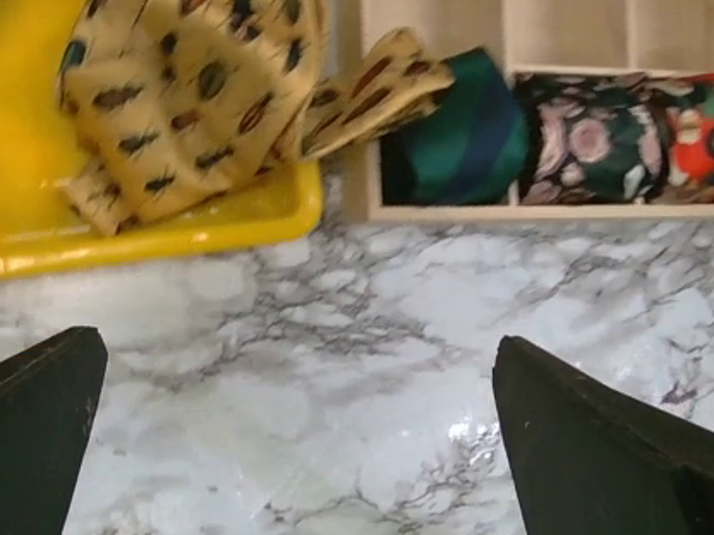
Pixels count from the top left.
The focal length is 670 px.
Report the point-to-point distance between pixel (95, 201) and pixel (121, 396). I need it in centimeters.
=> 10.7
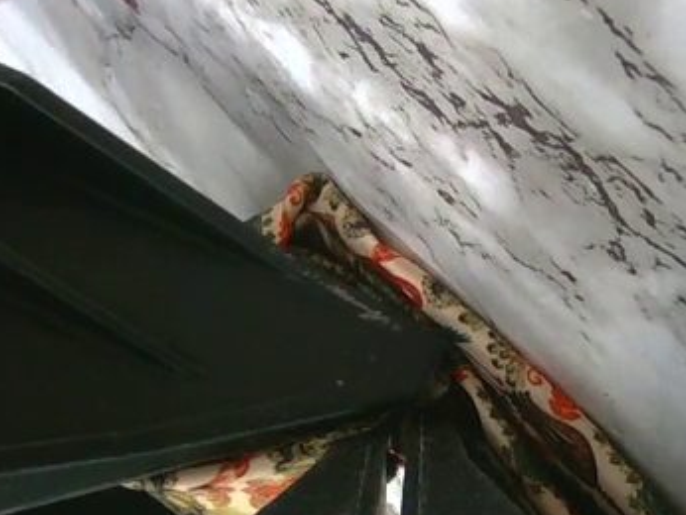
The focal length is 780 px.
Report the point-to-point distance between pixel (595, 458) and pixel (230, 60). I need it in centimeters.
=> 9.1
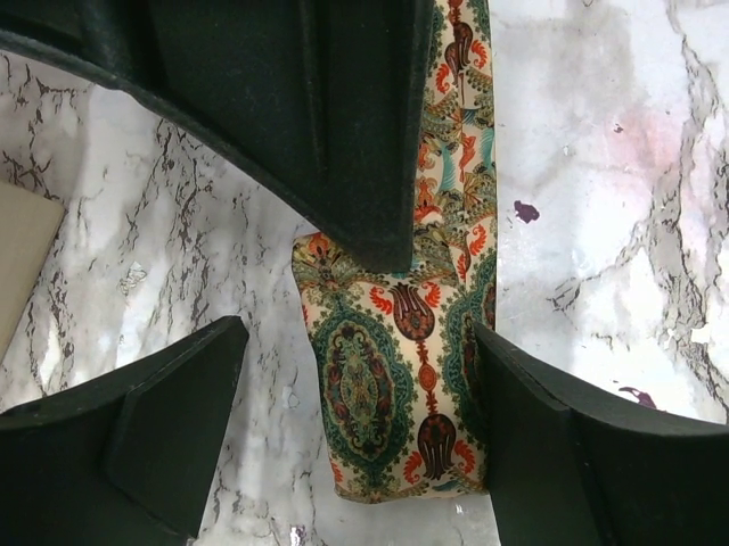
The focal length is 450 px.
Report the point-to-point distance between pixel (652, 241) and pixel (34, 243). I need it in centimeters.
=> 21.6
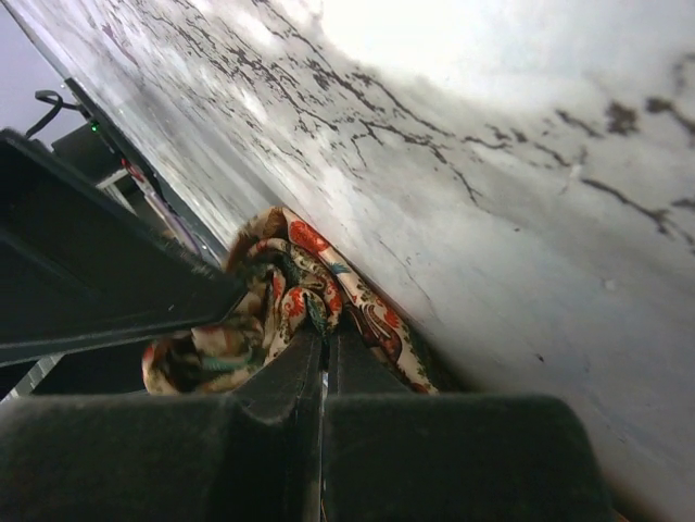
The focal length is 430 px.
Report the point-to-point distance between pixel (212, 153) and pixel (4, 318). I need it in centimeters.
=> 8.6
